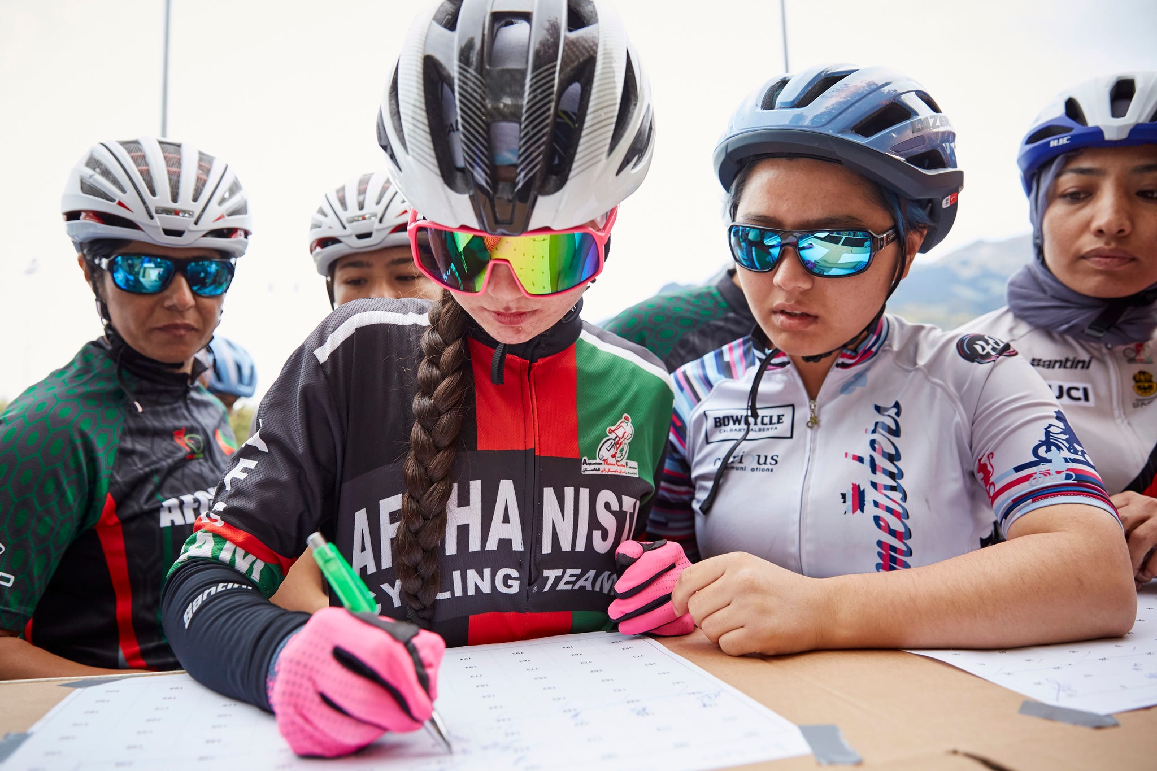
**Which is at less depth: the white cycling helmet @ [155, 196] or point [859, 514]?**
point [859, 514]

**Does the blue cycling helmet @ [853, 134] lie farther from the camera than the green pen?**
yep

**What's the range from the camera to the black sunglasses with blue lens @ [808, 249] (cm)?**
approximately 79.8 cm

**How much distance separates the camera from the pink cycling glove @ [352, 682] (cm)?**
approximately 51.7 cm

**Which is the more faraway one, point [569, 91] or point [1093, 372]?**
point [1093, 372]

